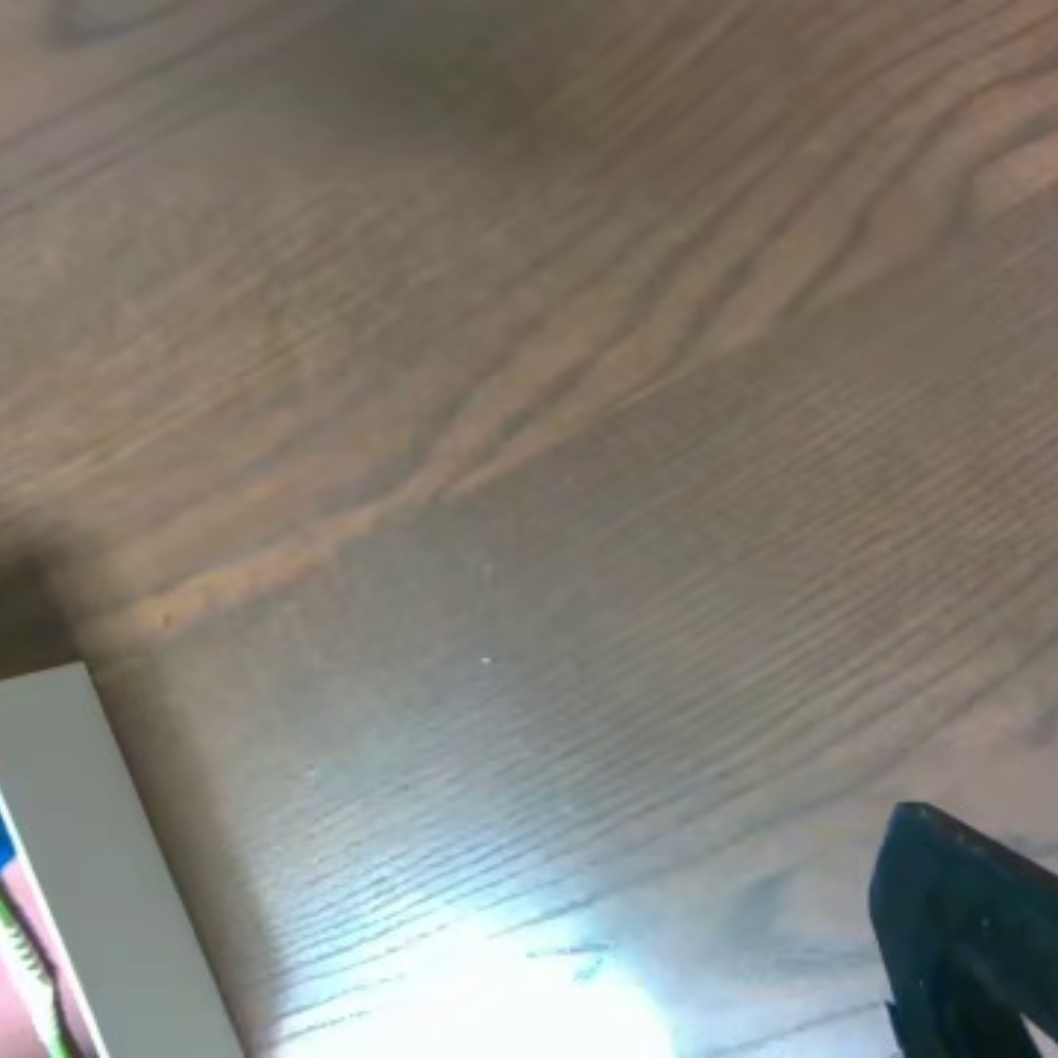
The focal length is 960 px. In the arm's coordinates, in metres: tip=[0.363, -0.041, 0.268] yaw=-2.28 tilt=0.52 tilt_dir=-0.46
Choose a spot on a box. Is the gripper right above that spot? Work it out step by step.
Box: at (86, 880)
Spot straight below the gripper: (504, 666)
Gap right in the picture ~ -0.142 m
Gap up in the picture ~ -0.072 m
Picture right, in the arm's axes = (cos(yaw), sin(yaw)) = (cos(-2.28), sin(-2.28)) = (-0.651, -0.759)
Picture up, in the arm's axes = (-sin(yaw), cos(yaw)) = (0.759, -0.651)
Move = gap right * picture right + gap up * picture up = -0.142 * (-0.651, -0.759) + (-0.072) * (0.759, -0.651) = (0.038, 0.155) m
New position = tip + move = (0.363, -0.041) + (0.038, 0.155) = (0.401, 0.114) m
Length of the move = sqrt(0.038**2 + 0.155**2) = 0.160 m
Lined up (within 0.02 m)? 0.160 >= 0.02, so no
